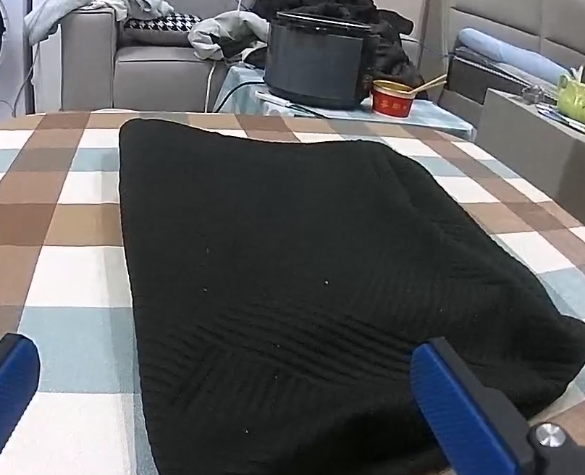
the camera and the surface at (423, 43) less than 5.4m apart? Yes or no? Answer: yes
How much distance separates the camera from the surface at (467, 49)? Answer: 2.280m
How far from the camera would you say the surface at (156, 278) is? Answer: 0.247m
Which is nearest the camera out of the surface at (281, 381) and the surface at (571, 46)? Answer: the surface at (281, 381)
The surface at (229, 256) vs the surface at (129, 473): how much deeper into the scene is the first? Answer: 0.124m
What's the straight distance from the surface at (571, 46) over to the surface at (129, 473)? Answer: 3.701m
Using depth, how far is the surface at (156, 278) from the surface at (281, 381)? Answer: 0.101m
